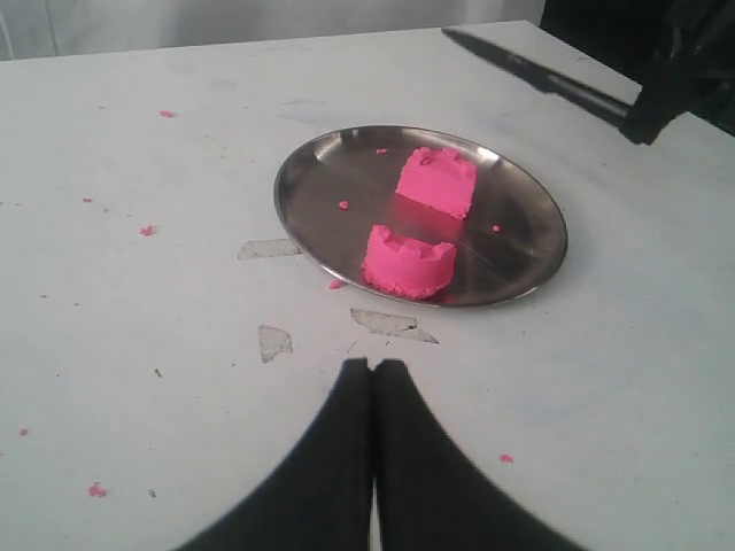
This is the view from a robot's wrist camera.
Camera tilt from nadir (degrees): 47
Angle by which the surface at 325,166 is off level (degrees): 12
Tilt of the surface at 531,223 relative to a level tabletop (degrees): 16
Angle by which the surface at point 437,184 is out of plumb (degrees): 1
